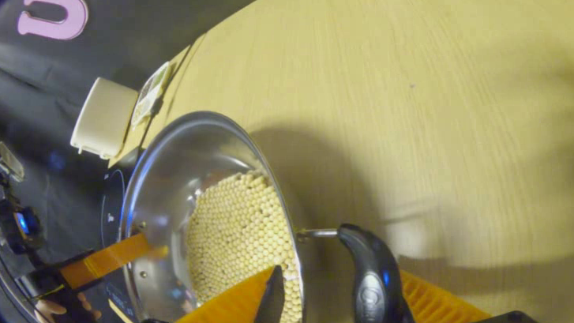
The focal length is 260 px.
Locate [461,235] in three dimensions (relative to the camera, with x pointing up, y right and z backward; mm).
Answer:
(-54, 109, -126)

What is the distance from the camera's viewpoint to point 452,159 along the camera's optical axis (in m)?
0.144

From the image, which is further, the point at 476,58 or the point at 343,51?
the point at 343,51

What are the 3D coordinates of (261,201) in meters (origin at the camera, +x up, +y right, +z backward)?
(-0.041, -0.023, -0.225)

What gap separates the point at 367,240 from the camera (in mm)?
97

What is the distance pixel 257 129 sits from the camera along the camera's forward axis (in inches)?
10.69

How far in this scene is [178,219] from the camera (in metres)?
0.291

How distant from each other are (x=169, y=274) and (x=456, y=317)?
31.7 cm

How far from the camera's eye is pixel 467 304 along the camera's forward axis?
7.2 centimetres

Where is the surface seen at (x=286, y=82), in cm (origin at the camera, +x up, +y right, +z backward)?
(9.8, -0.3, -26.6)

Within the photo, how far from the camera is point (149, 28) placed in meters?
0.446

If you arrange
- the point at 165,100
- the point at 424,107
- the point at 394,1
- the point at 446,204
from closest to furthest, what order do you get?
the point at 446,204
the point at 424,107
the point at 394,1
the point at 165,100

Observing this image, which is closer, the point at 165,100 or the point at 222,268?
the point at 222,268

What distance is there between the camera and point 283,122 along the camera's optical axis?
0.250 m

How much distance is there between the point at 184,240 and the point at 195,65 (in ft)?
1.213

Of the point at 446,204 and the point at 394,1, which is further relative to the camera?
the point at 394,1

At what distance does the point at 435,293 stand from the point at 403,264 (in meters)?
0.058

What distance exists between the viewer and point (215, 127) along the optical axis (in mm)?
209

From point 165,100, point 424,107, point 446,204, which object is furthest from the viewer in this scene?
point 165,100

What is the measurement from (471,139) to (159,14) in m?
0.600

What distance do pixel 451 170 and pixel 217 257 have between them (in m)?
0.238

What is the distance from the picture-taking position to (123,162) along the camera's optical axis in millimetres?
407

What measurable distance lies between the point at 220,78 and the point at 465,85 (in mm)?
331
